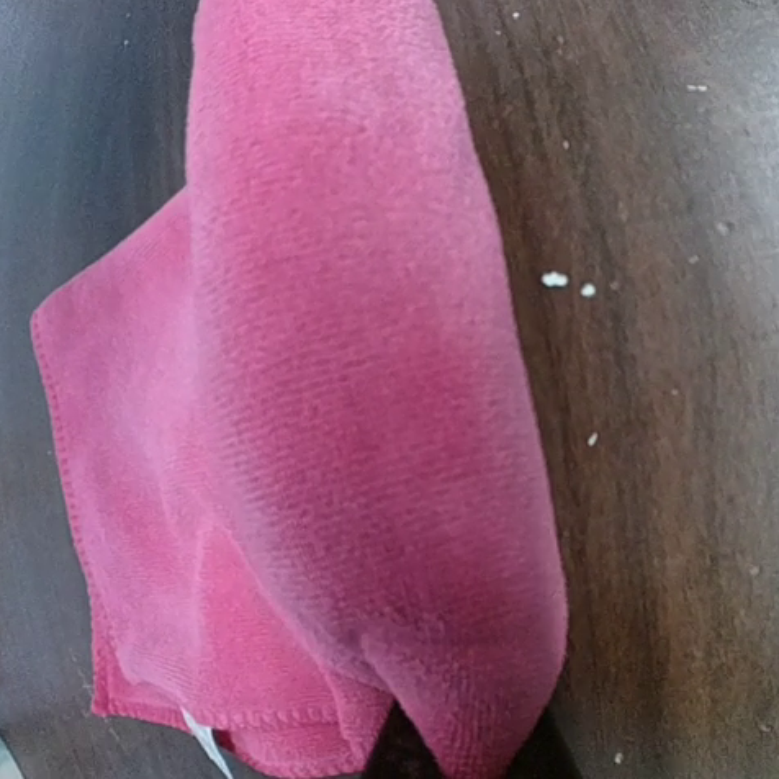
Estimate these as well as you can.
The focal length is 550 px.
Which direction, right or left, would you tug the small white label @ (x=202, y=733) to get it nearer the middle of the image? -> Right.
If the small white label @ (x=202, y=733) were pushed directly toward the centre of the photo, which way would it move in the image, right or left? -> Right.
